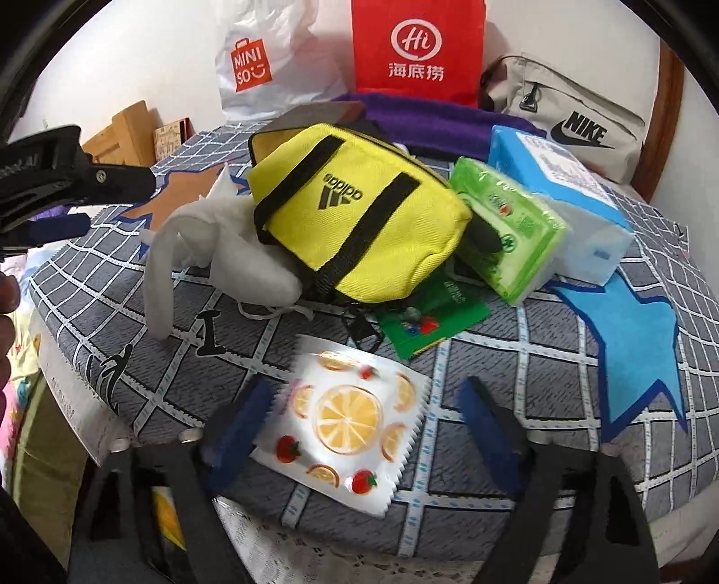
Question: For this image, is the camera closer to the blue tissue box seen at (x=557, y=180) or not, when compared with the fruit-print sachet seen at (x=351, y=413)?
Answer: no

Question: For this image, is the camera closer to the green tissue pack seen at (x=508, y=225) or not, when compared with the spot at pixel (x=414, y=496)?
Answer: no

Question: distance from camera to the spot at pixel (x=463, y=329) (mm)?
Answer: about 132 mm

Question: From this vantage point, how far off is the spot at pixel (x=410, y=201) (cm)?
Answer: about 10.9 cm

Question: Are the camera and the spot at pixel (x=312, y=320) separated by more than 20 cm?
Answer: no

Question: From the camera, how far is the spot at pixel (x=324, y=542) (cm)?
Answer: about 7.3 cm

